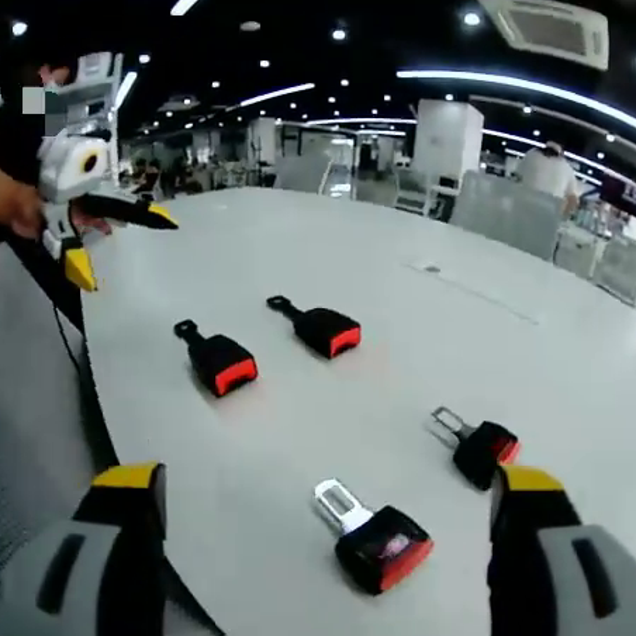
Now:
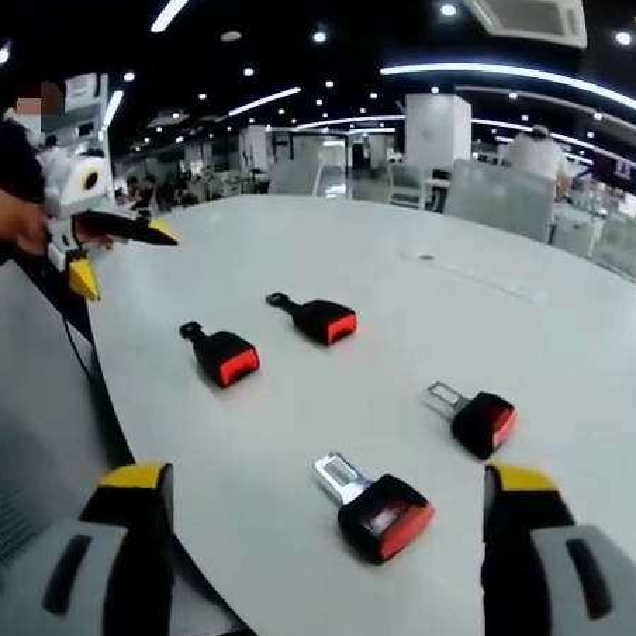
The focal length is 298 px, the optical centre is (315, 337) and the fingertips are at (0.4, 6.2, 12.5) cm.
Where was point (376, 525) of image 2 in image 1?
[376, 558]
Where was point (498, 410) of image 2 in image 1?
[503, 441]
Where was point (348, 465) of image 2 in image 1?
[348, 492]
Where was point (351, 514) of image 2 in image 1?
[349, 544]
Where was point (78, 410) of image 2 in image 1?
[64, 405]
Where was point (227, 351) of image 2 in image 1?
[224, 357]
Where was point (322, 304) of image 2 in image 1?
[326, 313]
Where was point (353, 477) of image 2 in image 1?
[353, 506]
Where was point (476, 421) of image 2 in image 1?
[480, 452]
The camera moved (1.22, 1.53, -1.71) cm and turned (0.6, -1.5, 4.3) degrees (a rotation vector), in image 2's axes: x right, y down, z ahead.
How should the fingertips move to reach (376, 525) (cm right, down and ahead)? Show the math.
In image 1: (376, 558)
Lens distortion: too large to triangulate
Depth by eye ≈ 14.6 cm
Right of the camera ≈ 3.5 cm
Down from the camera ≈ 10.9 cm
Offset = (right, down, depth) − fingertips = (3.5, 10.9, 14.6) − (0.4, 6.2, 12.5) = (3.1, 4.7, 2.1) cm
Between the fingers? no
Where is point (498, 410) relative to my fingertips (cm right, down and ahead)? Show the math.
In image 1: (503, 441)
Lens distortion: too large to triangulate
Depth by eye ≈ 21.1 cm
Right of the camera ≈ 15.4 cm
Down from the camera ≈ 6.1 cm
Offset = (right, down, depth) − fingertips = (15.4, 6.1, 21.1) − (0.4, 6.2, 12.5) = (15.0, -0.1, 8.6) cm
Between the fingers? no
